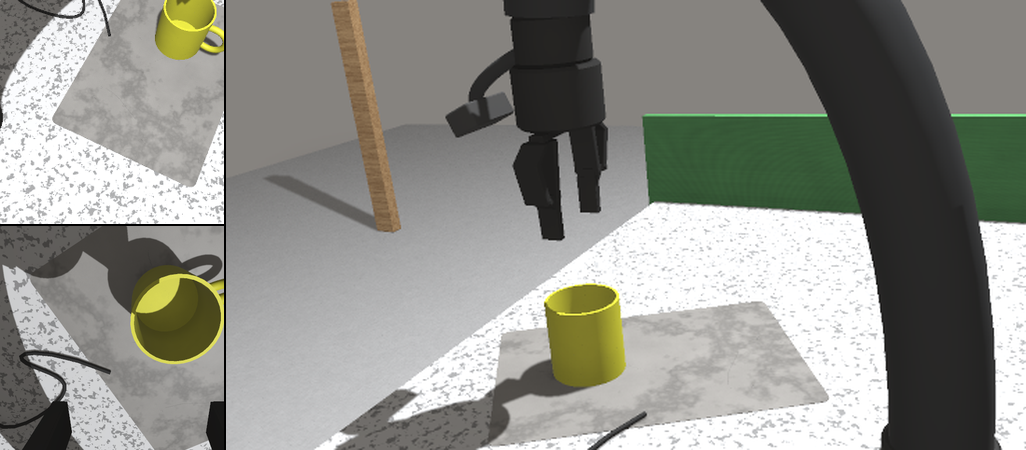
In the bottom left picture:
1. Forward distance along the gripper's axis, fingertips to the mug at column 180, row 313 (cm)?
17.1 cm forward.
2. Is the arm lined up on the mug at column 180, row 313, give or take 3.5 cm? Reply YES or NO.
NO.
